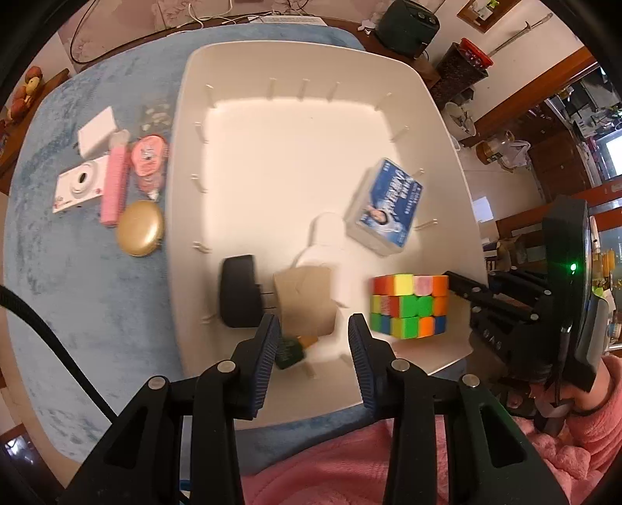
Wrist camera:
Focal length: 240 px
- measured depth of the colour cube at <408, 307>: 184 mm
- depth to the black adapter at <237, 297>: 184 mm
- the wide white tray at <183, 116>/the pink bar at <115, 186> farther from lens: The pink bar
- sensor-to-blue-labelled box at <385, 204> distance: 215 mm
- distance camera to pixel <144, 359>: 175 mm
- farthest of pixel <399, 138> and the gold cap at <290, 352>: Pixel <399, 138>
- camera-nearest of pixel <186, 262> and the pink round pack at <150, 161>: Pixel <186, 262>
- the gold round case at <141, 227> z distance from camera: 176 mm
